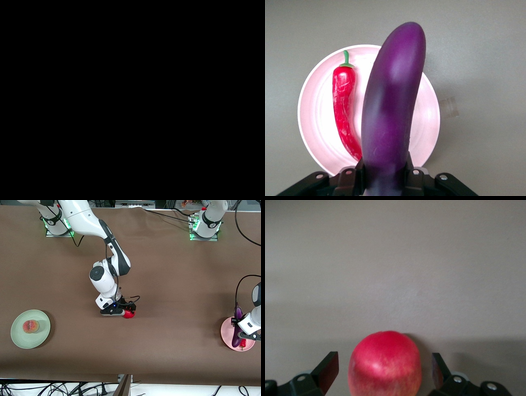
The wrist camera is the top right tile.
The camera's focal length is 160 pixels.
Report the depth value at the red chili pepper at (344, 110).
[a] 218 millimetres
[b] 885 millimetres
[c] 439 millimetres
[a]
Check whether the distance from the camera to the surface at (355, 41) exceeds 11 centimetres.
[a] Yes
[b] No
[a]
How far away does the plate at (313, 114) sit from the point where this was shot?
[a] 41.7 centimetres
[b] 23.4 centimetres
[b]
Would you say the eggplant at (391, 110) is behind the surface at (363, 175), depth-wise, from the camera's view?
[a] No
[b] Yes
[a]
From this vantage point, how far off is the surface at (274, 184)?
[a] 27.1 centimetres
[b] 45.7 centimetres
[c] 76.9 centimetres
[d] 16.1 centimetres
[a]
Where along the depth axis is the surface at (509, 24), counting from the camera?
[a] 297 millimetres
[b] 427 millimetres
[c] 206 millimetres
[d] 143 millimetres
[c]
